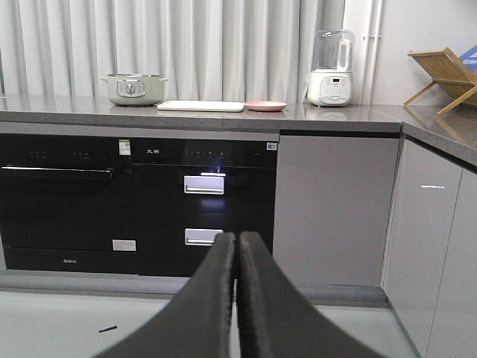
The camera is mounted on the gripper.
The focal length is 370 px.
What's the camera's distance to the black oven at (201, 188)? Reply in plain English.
It's roughly 1.54 m from the lens.
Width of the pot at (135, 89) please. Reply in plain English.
0.14 m, roughly.
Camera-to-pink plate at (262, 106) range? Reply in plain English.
Maybe 1.61 m.
